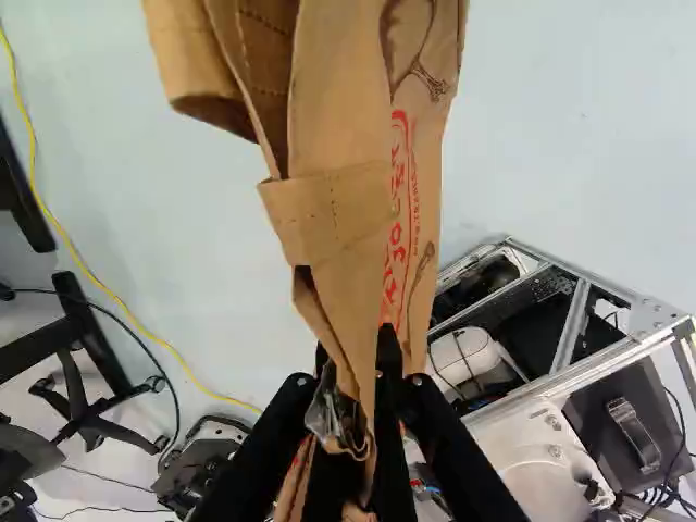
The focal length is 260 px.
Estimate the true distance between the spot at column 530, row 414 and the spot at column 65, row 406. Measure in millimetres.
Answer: I'd say 1666 millimetres.
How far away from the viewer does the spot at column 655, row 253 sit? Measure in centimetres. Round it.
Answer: The camera is 78 centimetres from the spot at column 655, row 253.
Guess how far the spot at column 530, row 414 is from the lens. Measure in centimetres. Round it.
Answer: 33 centimetres from the camera.
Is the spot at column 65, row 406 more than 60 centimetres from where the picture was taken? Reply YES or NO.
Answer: YES
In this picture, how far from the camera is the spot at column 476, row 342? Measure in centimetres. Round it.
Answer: That's 46 centimetres.
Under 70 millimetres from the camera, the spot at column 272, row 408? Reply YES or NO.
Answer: NO
